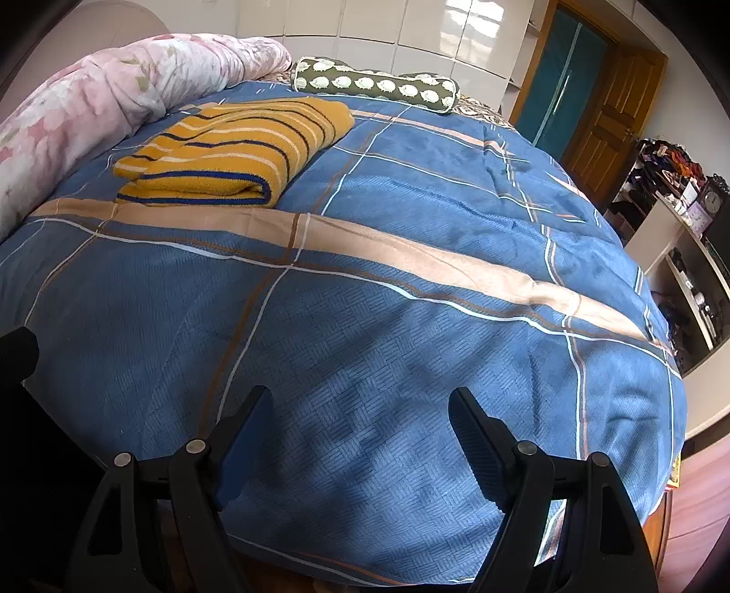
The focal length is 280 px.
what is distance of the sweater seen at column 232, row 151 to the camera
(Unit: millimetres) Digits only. 179
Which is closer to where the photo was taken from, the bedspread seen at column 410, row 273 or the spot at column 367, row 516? spot at column 367, row 516
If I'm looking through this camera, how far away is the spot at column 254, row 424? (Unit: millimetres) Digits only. 93
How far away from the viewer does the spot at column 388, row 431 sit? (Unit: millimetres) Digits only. 127
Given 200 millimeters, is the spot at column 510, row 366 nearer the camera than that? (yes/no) Yes
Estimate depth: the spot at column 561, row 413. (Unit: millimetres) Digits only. 141
